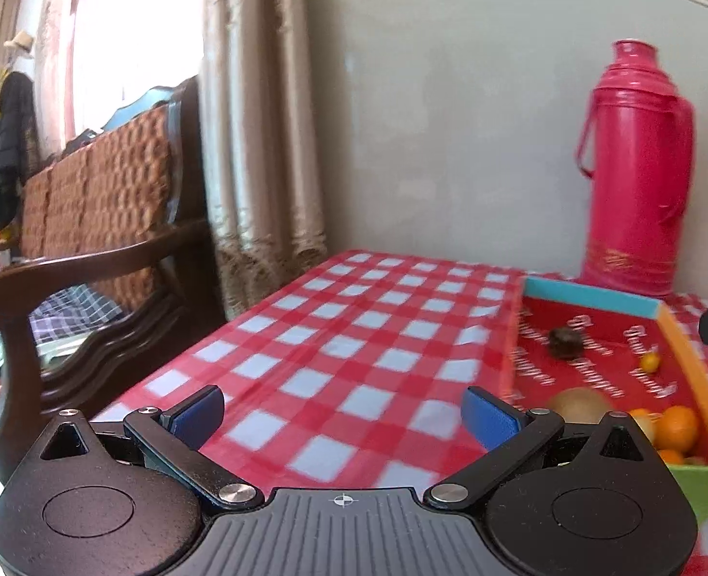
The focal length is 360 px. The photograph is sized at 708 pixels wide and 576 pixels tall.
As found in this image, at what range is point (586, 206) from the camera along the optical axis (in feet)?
1.526

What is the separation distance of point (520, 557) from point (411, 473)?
0.168 m

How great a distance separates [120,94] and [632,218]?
149.4 centimetres

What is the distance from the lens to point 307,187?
1.994ft

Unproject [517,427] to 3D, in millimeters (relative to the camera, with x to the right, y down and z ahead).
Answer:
(49, 41, 93)

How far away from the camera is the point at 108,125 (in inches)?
32.29

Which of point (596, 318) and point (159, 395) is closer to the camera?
point (159, 395)

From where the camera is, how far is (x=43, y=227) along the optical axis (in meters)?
1.056

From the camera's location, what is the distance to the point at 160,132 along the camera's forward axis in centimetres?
62.8

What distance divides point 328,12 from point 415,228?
0.450m

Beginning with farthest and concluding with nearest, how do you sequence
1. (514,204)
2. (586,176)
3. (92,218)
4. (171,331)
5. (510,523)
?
(92,218) → (171,331) → (514,204) → (586,176) → (510,523)

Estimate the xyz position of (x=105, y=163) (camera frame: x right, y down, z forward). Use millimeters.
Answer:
(-658, -339, 755)

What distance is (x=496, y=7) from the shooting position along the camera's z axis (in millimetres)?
413

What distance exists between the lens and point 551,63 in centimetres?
41.5

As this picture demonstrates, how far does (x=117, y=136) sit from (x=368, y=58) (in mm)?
645

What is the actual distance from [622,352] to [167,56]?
1251 mm

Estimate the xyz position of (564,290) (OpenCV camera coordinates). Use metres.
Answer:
(0.210, 0.001, 0.317)

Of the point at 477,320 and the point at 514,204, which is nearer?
the point at 477,320

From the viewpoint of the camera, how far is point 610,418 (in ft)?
0.261

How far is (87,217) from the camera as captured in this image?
81.8 centimetres

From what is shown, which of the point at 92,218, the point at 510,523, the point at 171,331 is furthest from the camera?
the point at 92,218

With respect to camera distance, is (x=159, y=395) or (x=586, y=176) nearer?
(x=159, y=395)

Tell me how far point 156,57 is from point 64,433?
1227 mm
